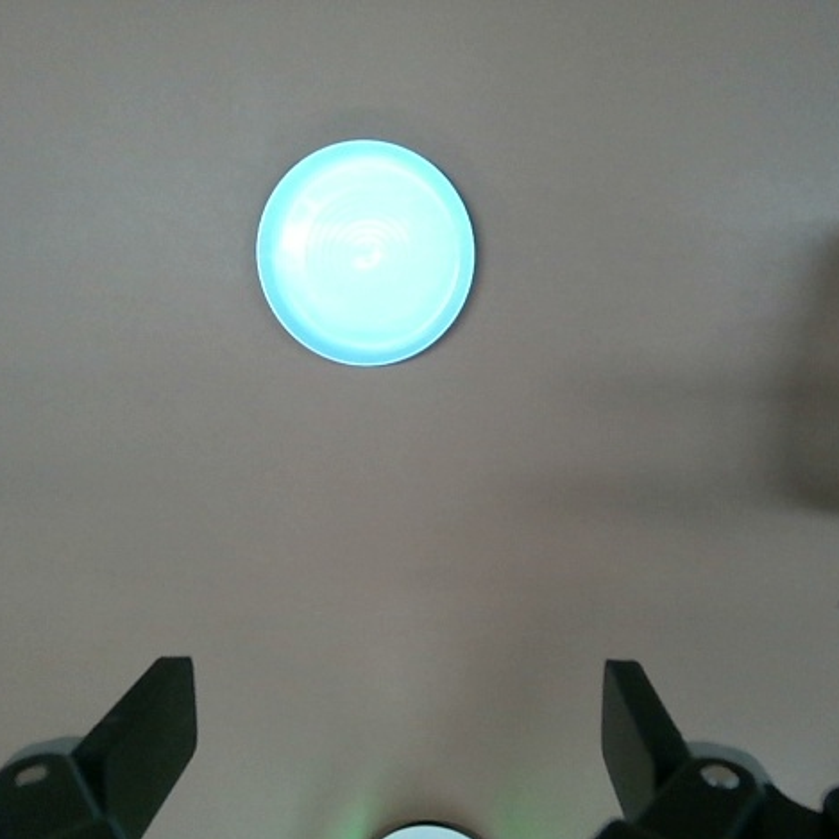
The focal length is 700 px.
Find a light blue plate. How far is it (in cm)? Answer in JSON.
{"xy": [367, 251], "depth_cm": 59.0}
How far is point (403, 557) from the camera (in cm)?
65.4
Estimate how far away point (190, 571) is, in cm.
67.0
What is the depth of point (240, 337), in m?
0.62
